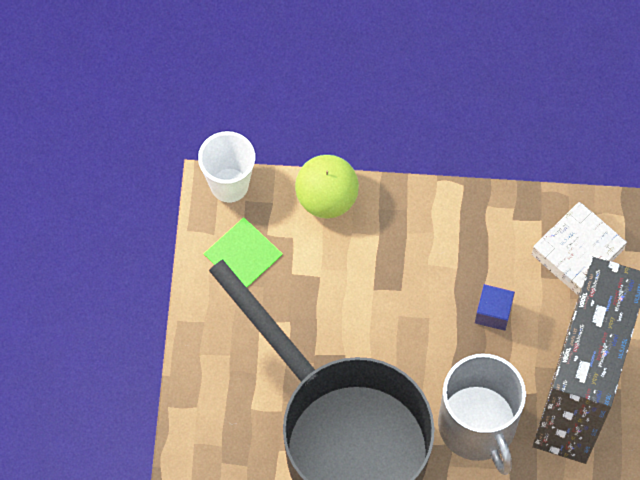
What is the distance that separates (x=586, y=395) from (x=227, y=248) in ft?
1.702

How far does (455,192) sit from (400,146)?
0.982 metres

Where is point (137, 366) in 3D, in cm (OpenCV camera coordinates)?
(-30.0, 20.8, 325.8)

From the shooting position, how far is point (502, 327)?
7.732 feet

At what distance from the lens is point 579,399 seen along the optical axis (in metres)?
2.113

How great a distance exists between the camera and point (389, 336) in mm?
2364

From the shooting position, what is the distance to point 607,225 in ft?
7.842

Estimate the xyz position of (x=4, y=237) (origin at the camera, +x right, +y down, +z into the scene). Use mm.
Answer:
(-533, -4, 3346)

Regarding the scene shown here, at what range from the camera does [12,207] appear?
11.049 ft

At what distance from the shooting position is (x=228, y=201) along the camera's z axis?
7.962ft

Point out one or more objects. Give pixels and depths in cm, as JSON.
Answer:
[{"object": "tile", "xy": [244, 252], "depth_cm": 240.1}, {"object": "mug", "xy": [482, 406], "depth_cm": 232.6}]

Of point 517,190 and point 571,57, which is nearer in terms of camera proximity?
point 517,190

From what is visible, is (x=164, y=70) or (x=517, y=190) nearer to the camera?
(x=517, y=190)

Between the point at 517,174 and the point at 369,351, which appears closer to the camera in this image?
the point at 369,351

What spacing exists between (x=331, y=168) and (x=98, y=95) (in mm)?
1162

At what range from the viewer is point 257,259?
2.398 meters

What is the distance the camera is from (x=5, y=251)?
333.7 cm

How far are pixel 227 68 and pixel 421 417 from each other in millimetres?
1317
